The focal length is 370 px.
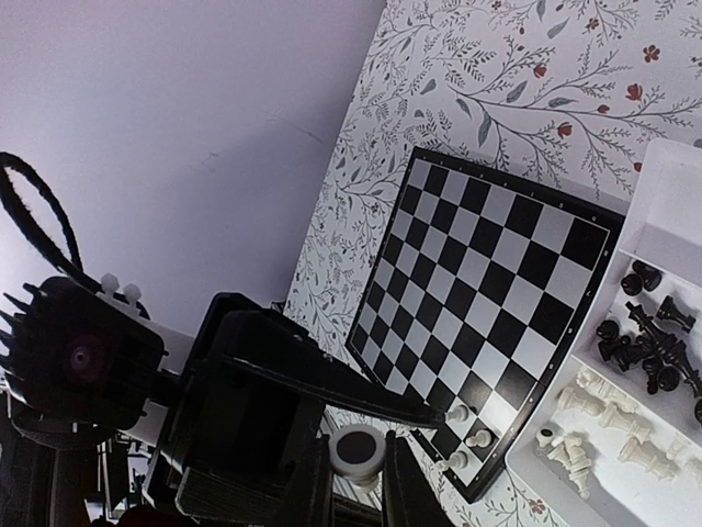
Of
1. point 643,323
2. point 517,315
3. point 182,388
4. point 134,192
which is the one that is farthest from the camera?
point 134,192

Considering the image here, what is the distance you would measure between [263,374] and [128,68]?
626 millimetres

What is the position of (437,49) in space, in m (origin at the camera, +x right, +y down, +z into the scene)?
(0.113, -0.282, 0.439)

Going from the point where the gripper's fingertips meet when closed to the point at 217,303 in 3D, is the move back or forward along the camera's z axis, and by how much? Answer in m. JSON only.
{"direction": "forward", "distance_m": 0.061}

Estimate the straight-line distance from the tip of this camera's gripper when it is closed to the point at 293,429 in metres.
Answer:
0.070

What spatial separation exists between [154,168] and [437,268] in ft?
1.716

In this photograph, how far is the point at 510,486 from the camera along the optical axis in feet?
0.897

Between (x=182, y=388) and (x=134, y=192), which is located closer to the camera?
(x=182, y=388)

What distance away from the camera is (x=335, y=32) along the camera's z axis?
2.028 feet

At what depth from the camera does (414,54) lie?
0.482 meters

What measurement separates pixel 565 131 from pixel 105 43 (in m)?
0.672

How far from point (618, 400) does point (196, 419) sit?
259 mm

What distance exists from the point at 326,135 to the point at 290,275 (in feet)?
1.013

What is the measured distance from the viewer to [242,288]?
780 mm

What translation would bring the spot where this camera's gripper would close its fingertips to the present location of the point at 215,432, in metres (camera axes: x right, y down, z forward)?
(-0.053, 0.012, 0.031)

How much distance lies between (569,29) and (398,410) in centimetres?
36.6

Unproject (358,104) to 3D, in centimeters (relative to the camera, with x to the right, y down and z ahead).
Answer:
(0.9, -26.8, 60.6)

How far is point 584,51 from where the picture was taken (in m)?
0.257

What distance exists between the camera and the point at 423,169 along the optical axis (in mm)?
417

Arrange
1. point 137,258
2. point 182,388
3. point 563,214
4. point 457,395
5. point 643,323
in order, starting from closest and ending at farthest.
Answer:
point 182,388, point 643,323, point 563,214, point 457,395, point 137,258

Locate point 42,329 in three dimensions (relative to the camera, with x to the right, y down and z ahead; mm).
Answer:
(-80, 18, 72)

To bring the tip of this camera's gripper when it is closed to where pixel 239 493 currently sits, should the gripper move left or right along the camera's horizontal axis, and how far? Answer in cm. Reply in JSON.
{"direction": "left", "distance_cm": 3.9}

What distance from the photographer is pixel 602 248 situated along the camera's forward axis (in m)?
0.229

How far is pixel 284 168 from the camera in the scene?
70.4 cm

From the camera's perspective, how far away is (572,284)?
0.248 metres

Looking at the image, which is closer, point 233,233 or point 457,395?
point 457,395

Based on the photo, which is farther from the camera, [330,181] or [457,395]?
[330,181]
